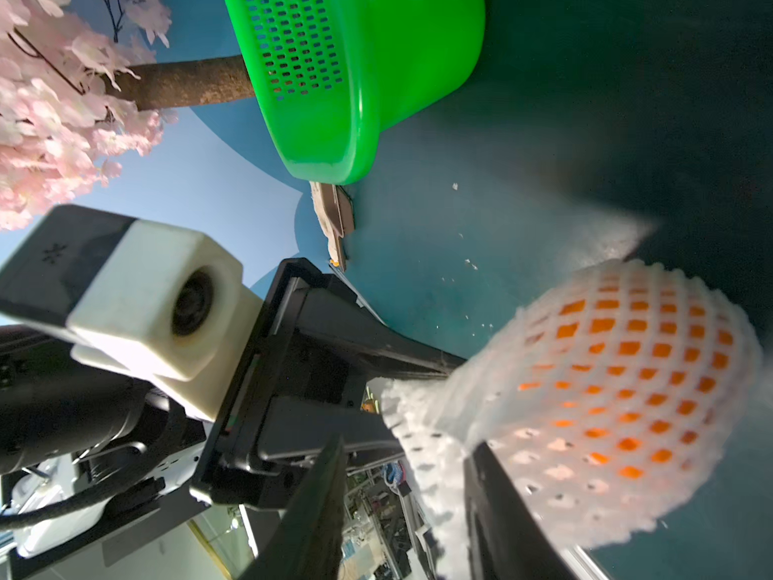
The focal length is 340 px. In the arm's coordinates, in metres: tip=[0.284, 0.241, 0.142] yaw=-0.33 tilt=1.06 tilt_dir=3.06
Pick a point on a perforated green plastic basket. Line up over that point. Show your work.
Perforated green plastic basket: pixel (354, 53)
Going straight down, the gripper lands at: (670, 286)
Error right in the image ≈ -0.111 m
Error up in the image ≈ 0.075 m
Image right, in the arm's axes = (cos(yaw), sin(yaw)) = (cos(-0.33), sin(-0.33)) = (0.946, -0.324)
Image up, in the arm's axes = (-sin(yaw), cos(yaw)) = (0.324, 0.946)
Move = error right × image right + error up × image up = -0.111 × (0.946, -0.324) + 0.075 × (0.324, 0.946) = (-0.081, 0.107) m
Goal = tip + move = (0.284, 0.241) + (-0.081, 0.107) = (0.203, 0.348) m
Distance to move = √((-0.081)² + 0.107²) = 0.134 m
Lined up already (within 0.02 m)? 0.134 ≥ 0.02, so no
